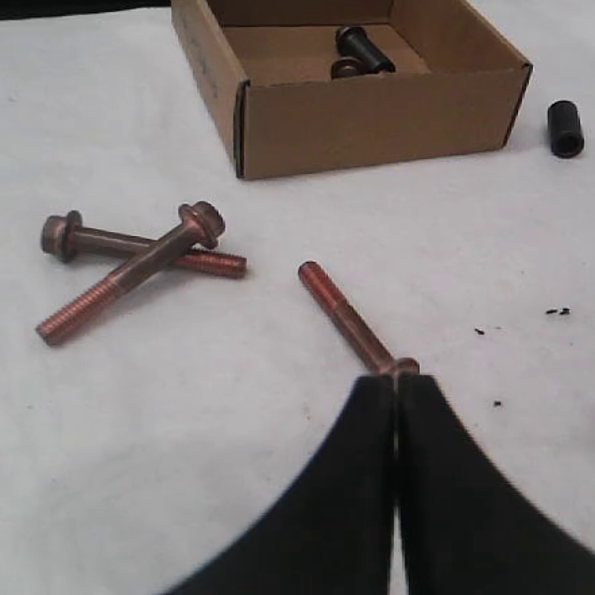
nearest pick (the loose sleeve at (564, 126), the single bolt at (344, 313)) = The single bolt.
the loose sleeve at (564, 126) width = 1.8 cm.
